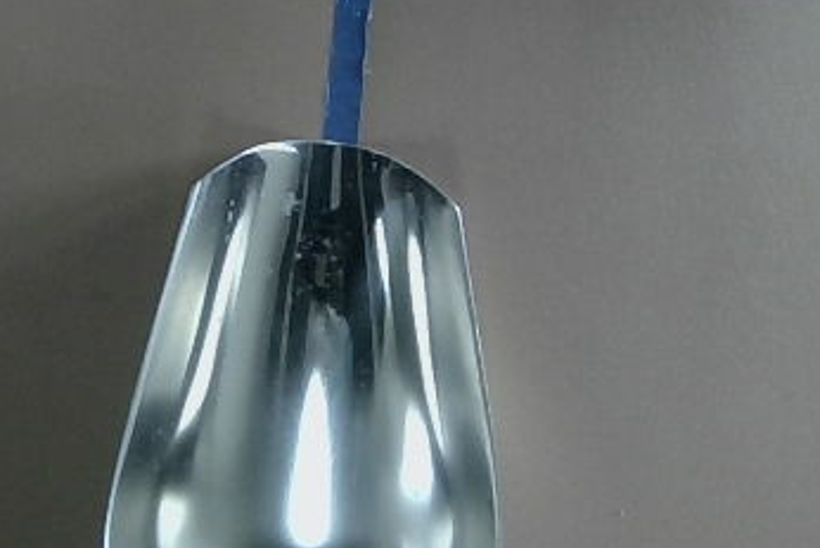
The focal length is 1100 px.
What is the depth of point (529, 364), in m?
0.31
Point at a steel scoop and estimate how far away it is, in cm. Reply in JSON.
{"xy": [304, 508], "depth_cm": 28.1}
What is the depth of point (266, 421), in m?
0.28
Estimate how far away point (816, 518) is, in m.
0.31
